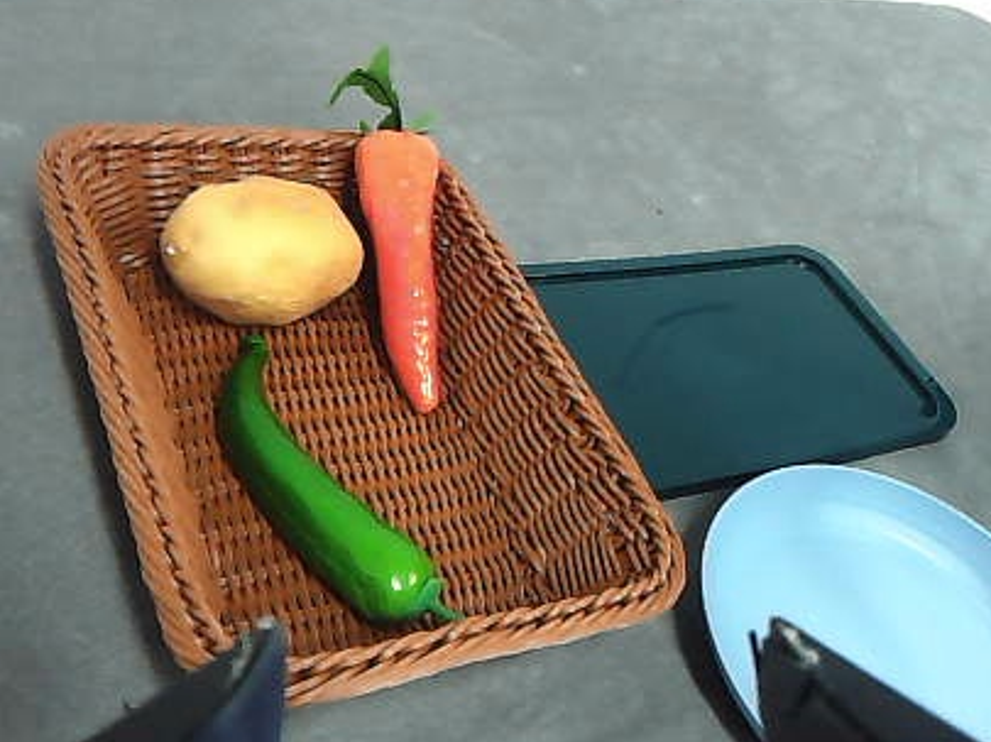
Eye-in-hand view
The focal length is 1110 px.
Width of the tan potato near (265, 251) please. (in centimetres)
Best guess: 8.6cm.

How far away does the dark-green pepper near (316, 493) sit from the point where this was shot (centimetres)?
It's 41.5cm away.

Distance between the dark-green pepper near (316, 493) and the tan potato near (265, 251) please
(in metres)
0.114m

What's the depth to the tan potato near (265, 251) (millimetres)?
It's 463mm away.

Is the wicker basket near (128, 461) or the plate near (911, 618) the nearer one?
It looks like the wicker basket is nearer.

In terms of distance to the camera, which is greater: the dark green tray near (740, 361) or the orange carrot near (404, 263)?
That would be the dark green tray.

